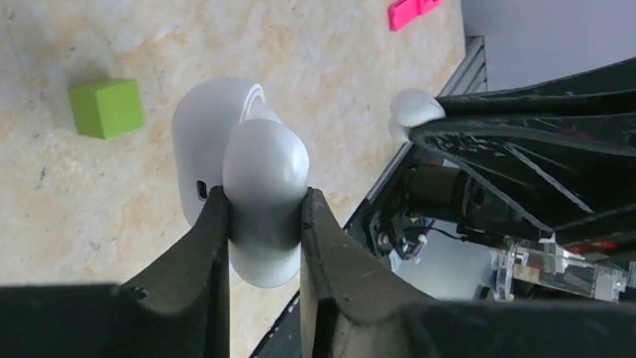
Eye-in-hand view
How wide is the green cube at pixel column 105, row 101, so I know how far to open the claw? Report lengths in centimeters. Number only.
3.4
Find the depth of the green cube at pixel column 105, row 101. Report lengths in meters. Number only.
0.238
